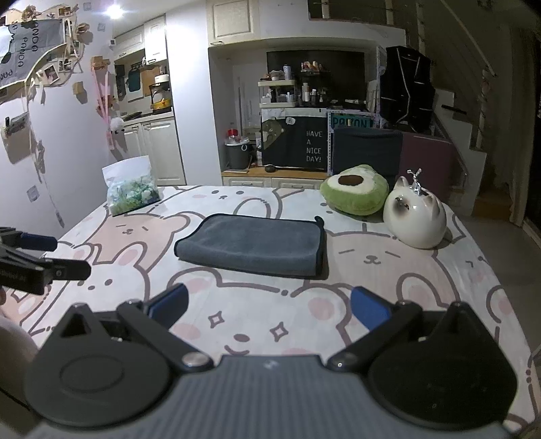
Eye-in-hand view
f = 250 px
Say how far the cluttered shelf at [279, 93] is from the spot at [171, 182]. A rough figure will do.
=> 1520 millimetres
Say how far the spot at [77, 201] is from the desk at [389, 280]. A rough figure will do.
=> 1270 millimetres
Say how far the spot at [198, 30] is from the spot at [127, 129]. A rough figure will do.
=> 1368 millimetres
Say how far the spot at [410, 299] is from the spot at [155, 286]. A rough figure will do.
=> 473 millimetres
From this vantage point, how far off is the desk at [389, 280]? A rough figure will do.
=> 424 millimetres
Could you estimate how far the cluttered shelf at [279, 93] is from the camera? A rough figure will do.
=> 2047 millimetres
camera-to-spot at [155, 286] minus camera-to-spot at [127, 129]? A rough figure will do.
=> -1922 millimetres
